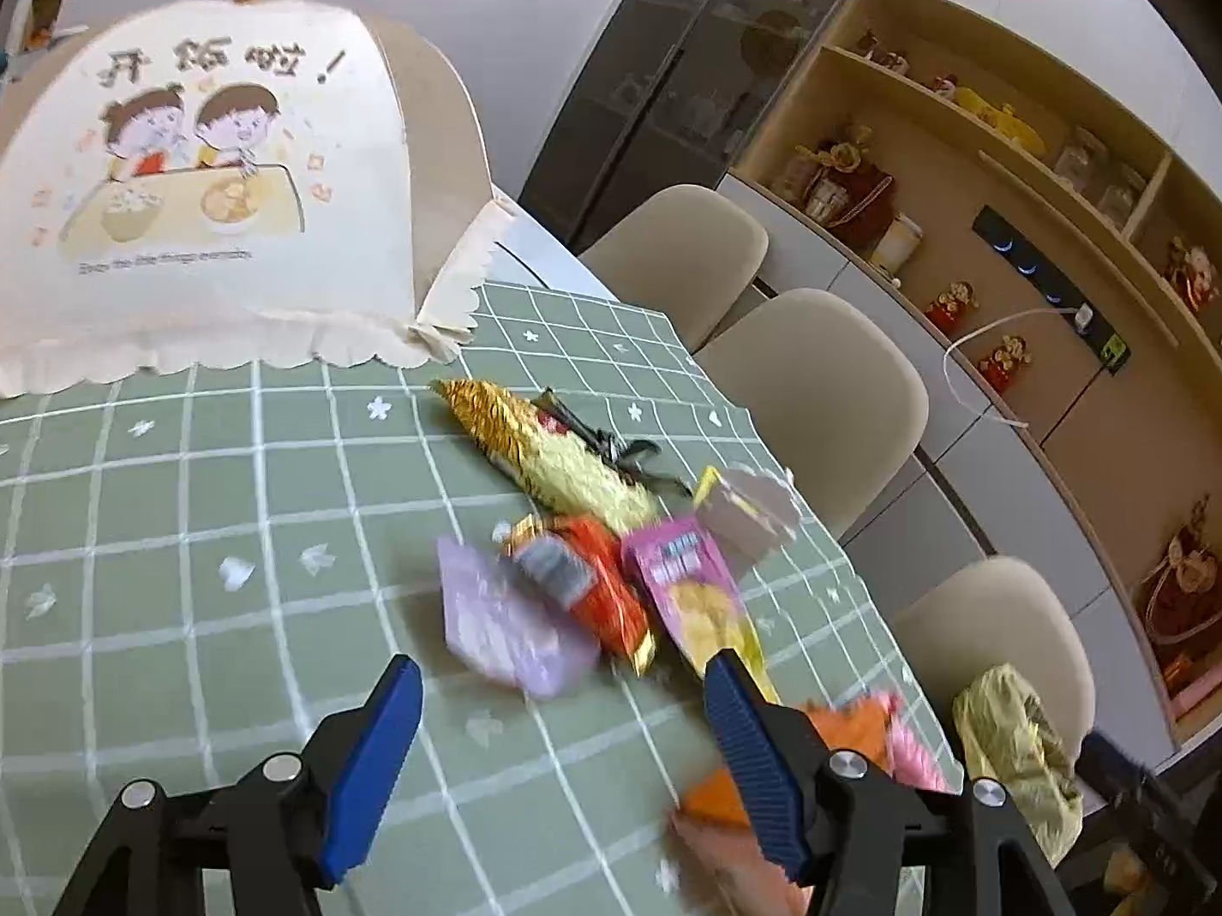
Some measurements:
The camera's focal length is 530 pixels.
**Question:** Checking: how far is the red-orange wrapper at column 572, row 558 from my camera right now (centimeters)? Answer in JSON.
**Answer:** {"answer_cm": 23}

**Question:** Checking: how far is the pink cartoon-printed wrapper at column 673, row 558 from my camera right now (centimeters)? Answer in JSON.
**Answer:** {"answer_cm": 26}

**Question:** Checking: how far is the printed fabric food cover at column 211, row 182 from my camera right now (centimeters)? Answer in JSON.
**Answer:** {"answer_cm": 21}

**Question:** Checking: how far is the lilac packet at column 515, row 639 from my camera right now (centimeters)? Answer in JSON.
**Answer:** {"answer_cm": 23}

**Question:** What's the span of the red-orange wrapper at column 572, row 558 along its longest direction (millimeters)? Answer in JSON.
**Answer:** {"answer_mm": 77}

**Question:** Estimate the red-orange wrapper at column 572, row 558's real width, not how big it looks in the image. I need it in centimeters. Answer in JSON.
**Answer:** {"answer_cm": 4}

